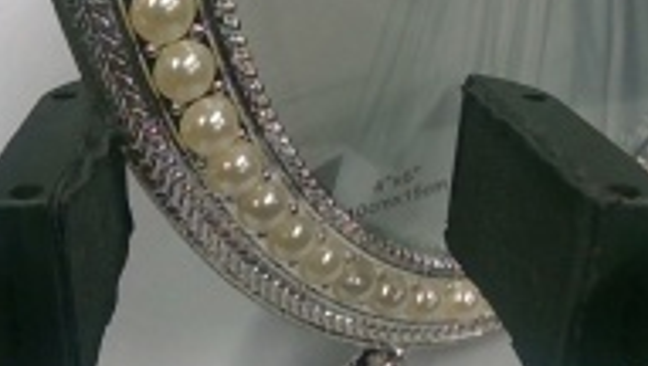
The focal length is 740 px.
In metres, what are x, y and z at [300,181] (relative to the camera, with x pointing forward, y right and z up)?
(0.096, -0.003, 0.000)

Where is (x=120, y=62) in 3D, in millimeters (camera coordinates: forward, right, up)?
(80, -23, 13)

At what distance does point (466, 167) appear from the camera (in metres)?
0.101

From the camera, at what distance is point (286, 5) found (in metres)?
0.093

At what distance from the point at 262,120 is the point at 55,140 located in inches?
0.97

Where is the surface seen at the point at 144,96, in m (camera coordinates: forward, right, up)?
(0.082, -0.021, 0.010)

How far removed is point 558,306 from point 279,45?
45 millimetres

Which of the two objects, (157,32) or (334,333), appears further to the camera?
(334,333)

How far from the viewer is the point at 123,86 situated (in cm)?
8.1

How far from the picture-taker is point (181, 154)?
0.086 m

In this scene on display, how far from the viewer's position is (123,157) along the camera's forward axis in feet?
0.291

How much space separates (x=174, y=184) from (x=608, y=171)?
4.9 centimetres

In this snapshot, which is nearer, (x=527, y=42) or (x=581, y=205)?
(x=581, y=205)

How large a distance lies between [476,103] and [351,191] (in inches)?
0.82

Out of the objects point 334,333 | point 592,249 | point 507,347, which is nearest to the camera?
point 592,249

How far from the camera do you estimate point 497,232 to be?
95 millimetres

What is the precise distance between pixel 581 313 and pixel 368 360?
6.0 cm

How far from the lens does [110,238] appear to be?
0.281ft

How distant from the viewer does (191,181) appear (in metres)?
0.088

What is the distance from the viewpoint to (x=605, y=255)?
7.9 cm

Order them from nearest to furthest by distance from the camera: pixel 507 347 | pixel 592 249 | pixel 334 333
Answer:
pixel 592 249 < pixel 334 333 < pixel 507 347

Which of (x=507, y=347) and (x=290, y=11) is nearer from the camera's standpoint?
(x=290, y=11)

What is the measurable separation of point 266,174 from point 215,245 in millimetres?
11
